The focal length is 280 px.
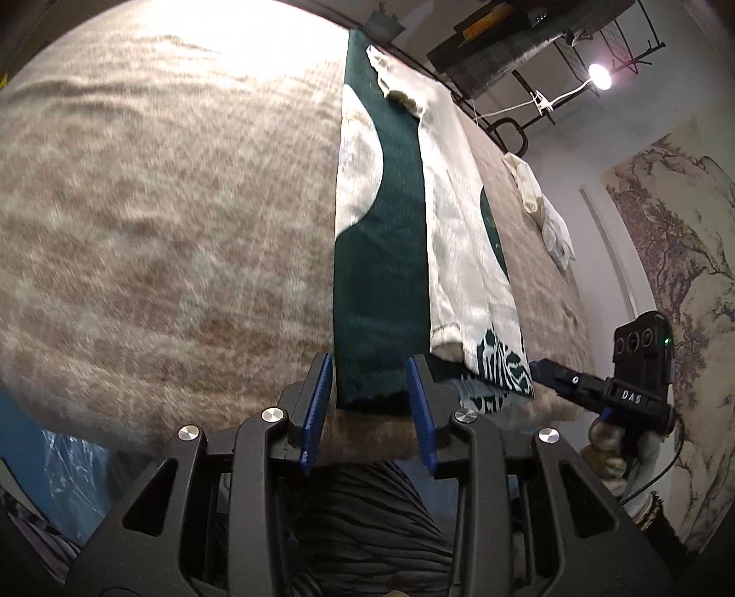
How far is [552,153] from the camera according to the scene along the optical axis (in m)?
1.267

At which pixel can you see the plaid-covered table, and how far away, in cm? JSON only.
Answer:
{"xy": [160, 221], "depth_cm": 10.6}

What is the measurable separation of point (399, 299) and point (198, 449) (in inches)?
5.49

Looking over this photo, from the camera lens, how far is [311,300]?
141mm

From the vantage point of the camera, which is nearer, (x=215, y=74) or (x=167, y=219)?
(x=167, y=219)

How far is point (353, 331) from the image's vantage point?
5.85 inches

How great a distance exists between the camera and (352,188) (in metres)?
0.187

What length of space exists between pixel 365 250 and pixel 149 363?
13.5 centimetres

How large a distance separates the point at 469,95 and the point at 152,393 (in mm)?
1107

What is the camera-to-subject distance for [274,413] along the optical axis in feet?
0.271

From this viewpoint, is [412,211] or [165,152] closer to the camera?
[165,152]

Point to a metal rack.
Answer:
(528, 55)

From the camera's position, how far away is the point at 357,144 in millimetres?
209

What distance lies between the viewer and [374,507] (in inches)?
9.19

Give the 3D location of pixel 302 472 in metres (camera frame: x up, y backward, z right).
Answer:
(-0.056, -0.073, -0.020)

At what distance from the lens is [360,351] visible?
0.146 m

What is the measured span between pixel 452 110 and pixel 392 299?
0.455m

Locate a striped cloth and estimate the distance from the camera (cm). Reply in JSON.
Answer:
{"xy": [368, 519], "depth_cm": 21.9}

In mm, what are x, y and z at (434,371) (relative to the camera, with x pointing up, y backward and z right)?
(-49, -166, 42)

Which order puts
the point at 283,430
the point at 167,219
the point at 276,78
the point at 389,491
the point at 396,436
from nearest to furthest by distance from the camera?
the point at 283,430
the point at 167,219
the point at 396,436
the point at 276,78
the point at 389,491
